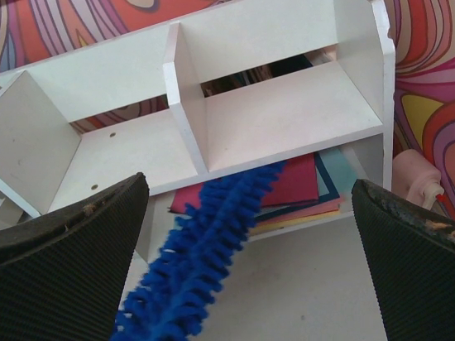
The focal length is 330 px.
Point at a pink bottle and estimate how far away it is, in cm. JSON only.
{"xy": [416, 179], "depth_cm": 49.3}
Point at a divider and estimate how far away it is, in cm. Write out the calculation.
Position in the image: (186, 101)
Opposite edges: (167, 40), (207, 167)
Span in the image = √((207 − 167)² + (167 − 40)²) = 133 px
Real span ≈ 13.3 cm
Distance from the camera = focal length × real span / span in the image = 330 × 13.3 / 133 = 33.0 cm
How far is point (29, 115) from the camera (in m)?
0.37
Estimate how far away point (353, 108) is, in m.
0.35
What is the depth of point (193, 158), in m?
0.32
